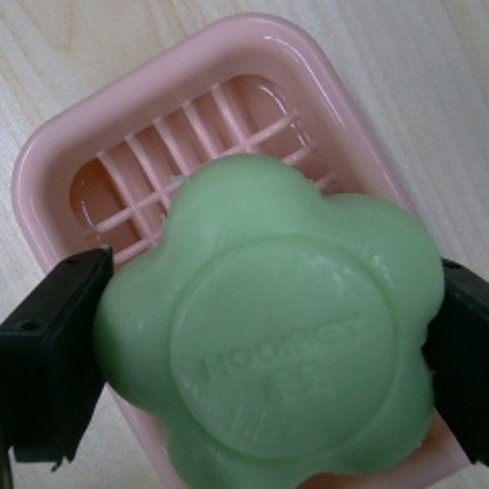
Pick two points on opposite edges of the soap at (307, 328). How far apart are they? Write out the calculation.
True size: about 5.5 cm
Opposite edges: (98, 310), (425, 339)
Size in the image = sqrt((425 - 98)^2 + (339 - 310)^2) = 328 px
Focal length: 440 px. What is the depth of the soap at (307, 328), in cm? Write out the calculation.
Distance = focal length * true size / size in the image = 440 * 5.5 / 328 = 7.4 cm
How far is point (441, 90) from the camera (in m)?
0.134
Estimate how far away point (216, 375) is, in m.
0.069
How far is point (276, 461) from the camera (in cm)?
7.1
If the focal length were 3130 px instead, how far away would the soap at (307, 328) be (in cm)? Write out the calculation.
Distance = focal length * true size / size in the image = 3130 * 5.5 / 328 = 52.5 cm
